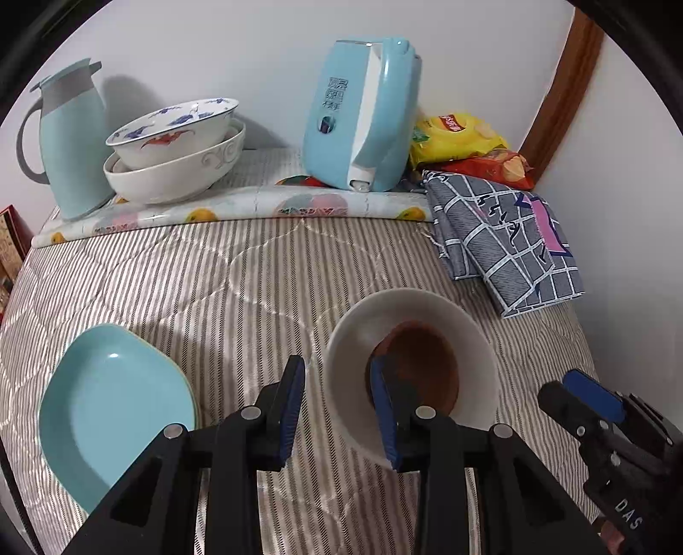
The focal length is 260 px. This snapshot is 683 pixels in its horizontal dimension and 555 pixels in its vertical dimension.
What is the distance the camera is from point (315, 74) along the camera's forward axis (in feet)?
0.956

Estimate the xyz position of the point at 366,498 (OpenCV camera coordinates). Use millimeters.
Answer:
(21, 147, 149)

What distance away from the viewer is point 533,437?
7.36 inches

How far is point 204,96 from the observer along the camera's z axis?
0.277m

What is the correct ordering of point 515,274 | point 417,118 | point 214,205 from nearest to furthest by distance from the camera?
point 515,274
point 214,205
point 417,118

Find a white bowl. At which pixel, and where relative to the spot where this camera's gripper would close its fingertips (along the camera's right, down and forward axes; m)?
(474, 337), offset (0.100, -0.005, 0.041)

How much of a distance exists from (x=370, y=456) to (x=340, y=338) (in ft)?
0.235

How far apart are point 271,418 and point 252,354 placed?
13.1 cm

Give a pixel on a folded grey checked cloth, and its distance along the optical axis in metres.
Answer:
(508,239), 0.281 metres

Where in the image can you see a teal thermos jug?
[73, 137]

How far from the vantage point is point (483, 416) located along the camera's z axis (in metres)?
0.142

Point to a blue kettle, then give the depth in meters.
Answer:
(363, 115), 0.229 meters

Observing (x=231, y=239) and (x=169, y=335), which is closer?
(x=169, y=335)

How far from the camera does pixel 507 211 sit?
286 millimetres

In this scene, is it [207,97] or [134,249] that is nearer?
[134,249]

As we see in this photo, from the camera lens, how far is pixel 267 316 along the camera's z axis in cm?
21.7

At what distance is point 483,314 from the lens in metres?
0.259

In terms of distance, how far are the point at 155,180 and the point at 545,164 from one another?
0.716 metres

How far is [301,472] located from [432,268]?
0.241 meters

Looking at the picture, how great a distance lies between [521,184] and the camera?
0.941 feet

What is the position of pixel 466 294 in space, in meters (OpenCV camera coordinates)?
(0.147, -0.002, 0.273)
